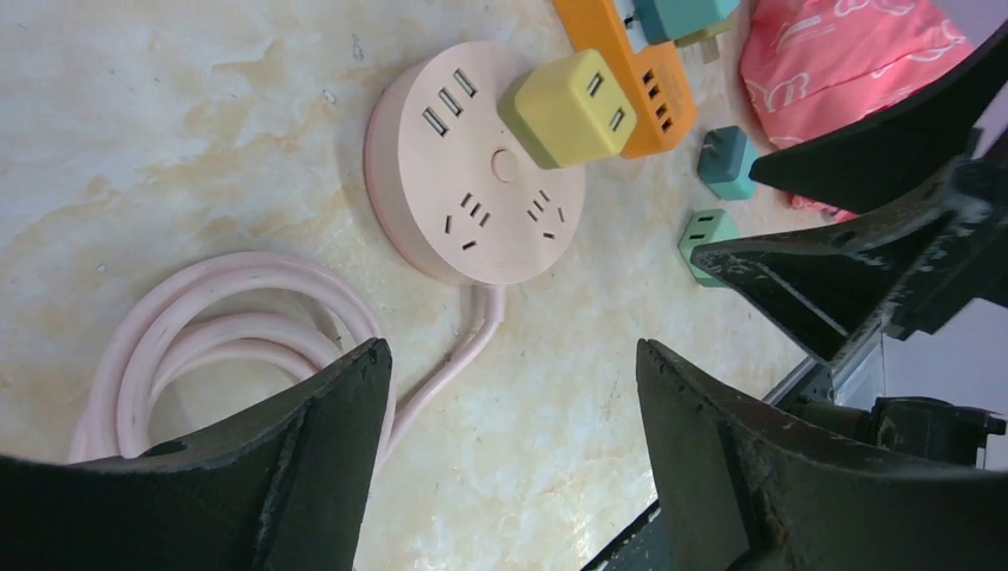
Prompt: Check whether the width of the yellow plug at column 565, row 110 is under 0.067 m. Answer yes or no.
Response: Yes.

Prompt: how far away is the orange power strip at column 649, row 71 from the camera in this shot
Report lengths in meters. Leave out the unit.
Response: 0.30

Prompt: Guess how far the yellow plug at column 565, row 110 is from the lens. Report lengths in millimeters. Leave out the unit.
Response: 205

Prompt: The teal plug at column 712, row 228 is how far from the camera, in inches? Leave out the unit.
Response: 14

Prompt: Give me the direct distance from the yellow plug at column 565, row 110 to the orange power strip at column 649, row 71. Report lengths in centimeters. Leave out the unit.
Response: 12

